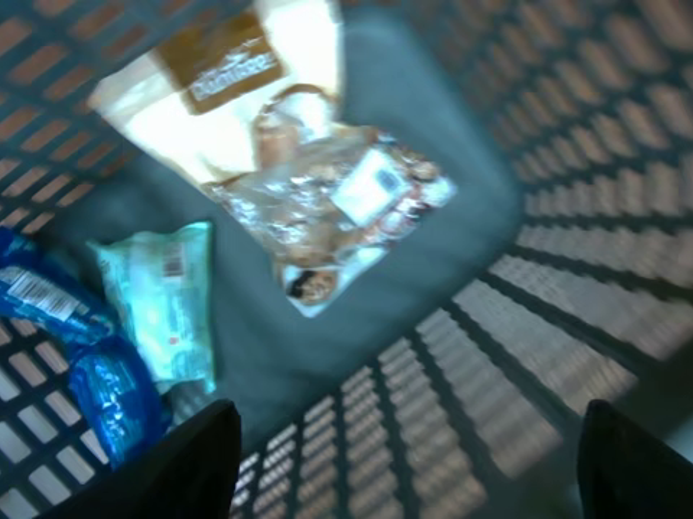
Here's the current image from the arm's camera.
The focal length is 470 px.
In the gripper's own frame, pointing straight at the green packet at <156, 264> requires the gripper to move down.
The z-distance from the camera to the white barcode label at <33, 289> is 29.6 centimeters.
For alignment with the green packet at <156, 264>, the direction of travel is left.
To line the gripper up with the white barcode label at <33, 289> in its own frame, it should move 23.5 centimeters to the left and 7.4 centimeters down.
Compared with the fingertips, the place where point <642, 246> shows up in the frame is higher.
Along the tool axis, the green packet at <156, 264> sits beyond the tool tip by 23.0 centimeters.
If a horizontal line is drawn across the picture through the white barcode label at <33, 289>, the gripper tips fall below it.
